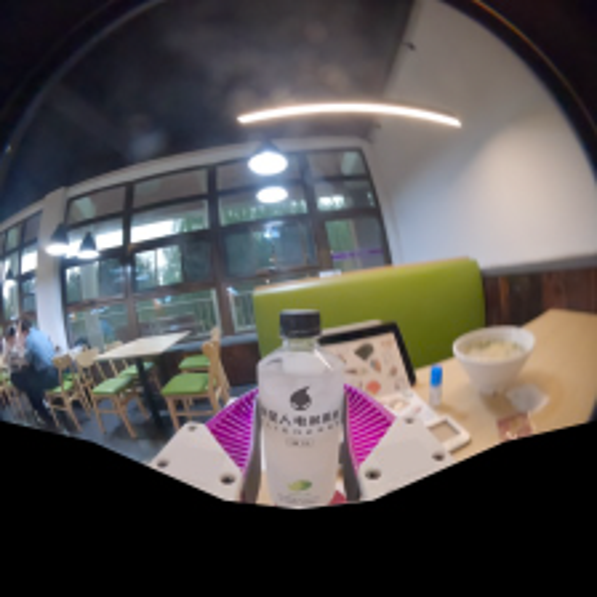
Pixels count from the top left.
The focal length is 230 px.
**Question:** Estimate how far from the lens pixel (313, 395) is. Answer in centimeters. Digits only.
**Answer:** 12.5

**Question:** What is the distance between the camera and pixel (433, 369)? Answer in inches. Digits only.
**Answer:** 15.2

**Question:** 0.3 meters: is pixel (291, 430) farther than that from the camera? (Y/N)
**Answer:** N

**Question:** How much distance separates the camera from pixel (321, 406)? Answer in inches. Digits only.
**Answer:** 4.9

